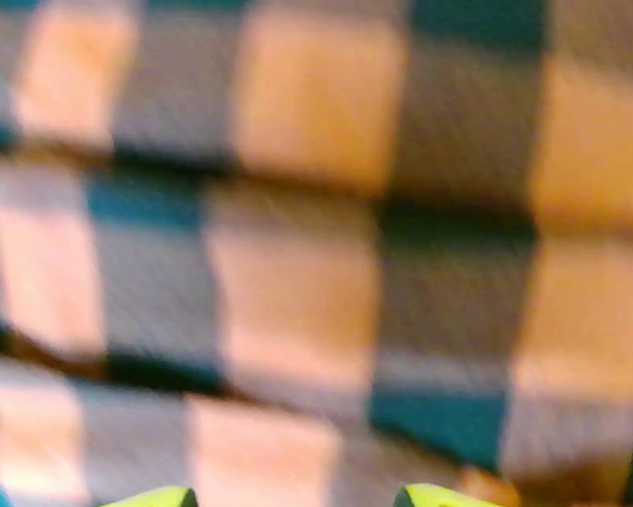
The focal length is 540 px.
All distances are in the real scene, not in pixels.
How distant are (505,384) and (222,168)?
0.09 metres

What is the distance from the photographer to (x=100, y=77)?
13.6cm

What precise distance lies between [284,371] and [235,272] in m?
0.03

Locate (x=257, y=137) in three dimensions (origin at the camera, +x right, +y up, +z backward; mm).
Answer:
(-14, 29, -131)

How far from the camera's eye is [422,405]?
0.434ft

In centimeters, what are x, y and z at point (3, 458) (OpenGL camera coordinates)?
(-10.5, -7.2, -14.8)

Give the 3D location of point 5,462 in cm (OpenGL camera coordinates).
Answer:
(-10.4, -7.4, -14.7)

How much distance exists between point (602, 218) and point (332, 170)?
0.07 m

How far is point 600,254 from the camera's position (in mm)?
120

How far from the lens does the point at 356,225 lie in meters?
0.13

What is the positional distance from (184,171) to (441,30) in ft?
0.25

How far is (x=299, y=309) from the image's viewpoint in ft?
0.44

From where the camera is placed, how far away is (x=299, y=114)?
12.8 centimetres

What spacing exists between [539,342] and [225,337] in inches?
3.22

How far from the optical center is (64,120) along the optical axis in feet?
0.46

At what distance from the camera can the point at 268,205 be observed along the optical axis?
132 millimetres

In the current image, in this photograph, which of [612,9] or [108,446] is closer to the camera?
[612,9]

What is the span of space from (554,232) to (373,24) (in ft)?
0.23

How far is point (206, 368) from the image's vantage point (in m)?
0.14
